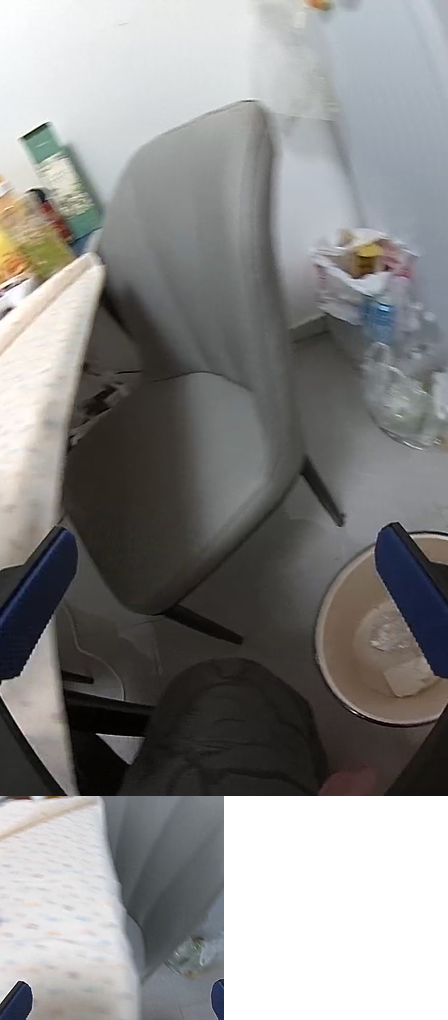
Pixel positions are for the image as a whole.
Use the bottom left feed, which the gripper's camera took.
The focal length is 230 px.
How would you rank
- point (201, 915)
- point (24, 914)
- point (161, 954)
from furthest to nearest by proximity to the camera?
point (161, 954), point (201, 915), point (24, 914)

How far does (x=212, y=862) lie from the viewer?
0.418 metres

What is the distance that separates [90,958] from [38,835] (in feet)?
0.844

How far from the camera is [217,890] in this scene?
0.402 metres

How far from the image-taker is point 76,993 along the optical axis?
7.53 inches

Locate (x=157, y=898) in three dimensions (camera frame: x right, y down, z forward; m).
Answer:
(0.121, -0.025, 0.586)

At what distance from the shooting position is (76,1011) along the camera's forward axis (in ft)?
0.586

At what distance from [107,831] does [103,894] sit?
401 mm

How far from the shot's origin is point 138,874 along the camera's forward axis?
64.2cm

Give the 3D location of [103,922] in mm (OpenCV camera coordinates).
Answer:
(-9, 17, 257)

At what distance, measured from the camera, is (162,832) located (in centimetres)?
56.2

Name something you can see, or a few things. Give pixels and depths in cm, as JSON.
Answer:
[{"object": "dotted tablecloth", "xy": [48, 868], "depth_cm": 30.8}]

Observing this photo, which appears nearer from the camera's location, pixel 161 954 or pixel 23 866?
pixel 23 866

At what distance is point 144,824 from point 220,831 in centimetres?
23.0

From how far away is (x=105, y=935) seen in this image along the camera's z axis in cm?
24.5

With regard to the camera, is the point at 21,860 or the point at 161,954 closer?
the point at 21,860

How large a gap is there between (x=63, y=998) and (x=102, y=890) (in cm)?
15.6

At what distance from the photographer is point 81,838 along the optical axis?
0.386 m
